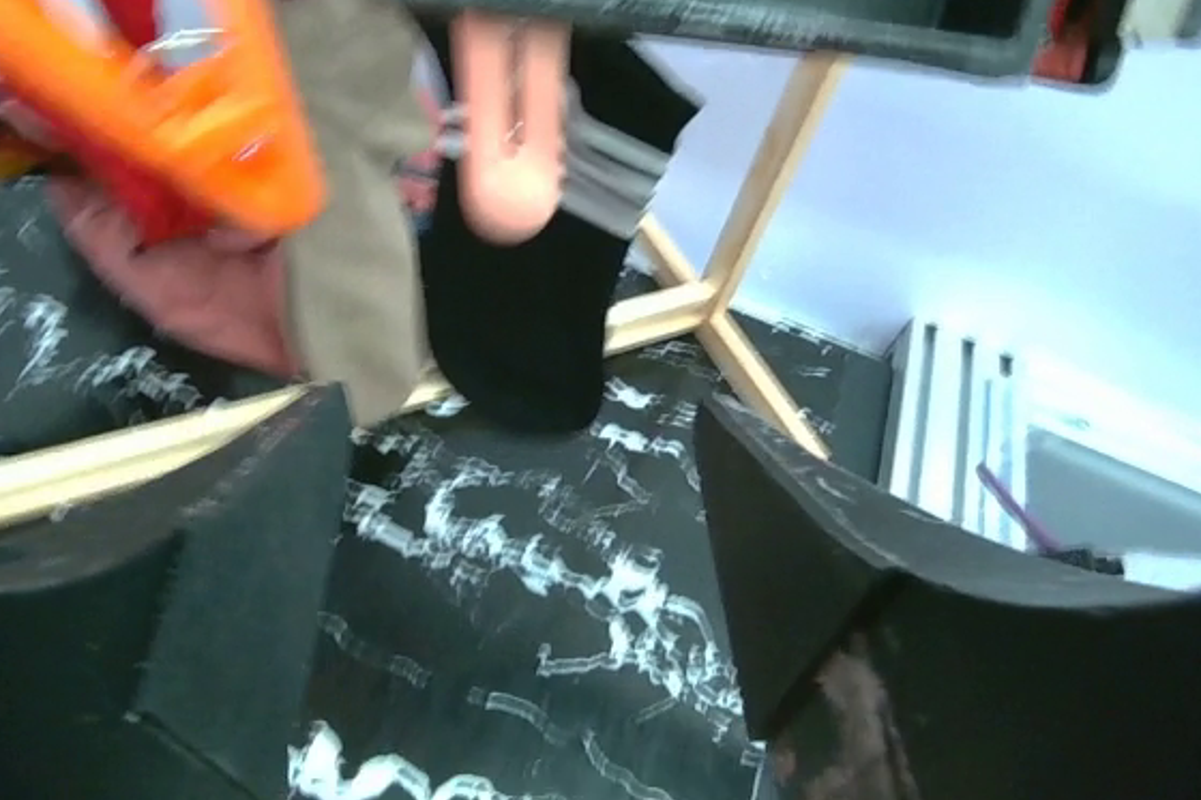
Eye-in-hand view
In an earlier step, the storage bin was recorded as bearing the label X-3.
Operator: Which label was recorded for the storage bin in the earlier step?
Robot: X-3
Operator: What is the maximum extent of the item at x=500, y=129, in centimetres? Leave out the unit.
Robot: 3.3
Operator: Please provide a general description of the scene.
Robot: Two dark gripper jaws extend over a black surface with white marbled streaks. Several items hang or lie near the top, including a glossy orange one, a taupe one, a salmon-pink one and a black one. Pale wooden strips meet near the centre, and a white grooved object is visible on the right.
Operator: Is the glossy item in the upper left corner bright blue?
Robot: No, it is bright orange.
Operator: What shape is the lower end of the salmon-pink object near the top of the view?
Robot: Its lower end is rounded.
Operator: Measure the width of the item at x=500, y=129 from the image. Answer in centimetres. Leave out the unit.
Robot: 1.5
